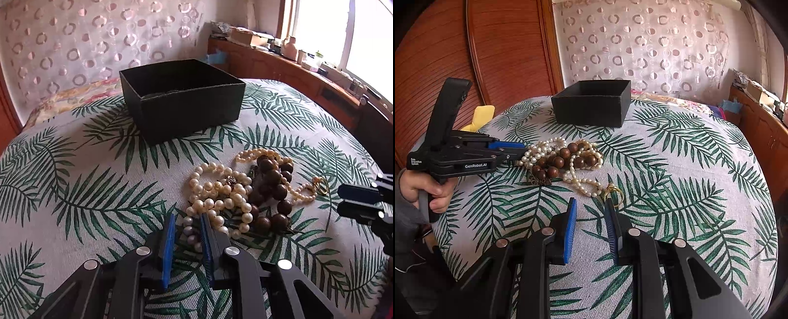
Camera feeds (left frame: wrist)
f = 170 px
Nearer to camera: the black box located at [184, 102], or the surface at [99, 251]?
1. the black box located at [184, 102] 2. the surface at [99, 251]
2. the surface at [99, 251]
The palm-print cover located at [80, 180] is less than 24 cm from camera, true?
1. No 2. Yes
2. Yes
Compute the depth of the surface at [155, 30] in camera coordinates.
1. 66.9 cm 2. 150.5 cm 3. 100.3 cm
2. 150.5 cm
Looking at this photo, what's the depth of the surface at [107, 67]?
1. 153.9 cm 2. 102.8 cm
1. 153.9 cm
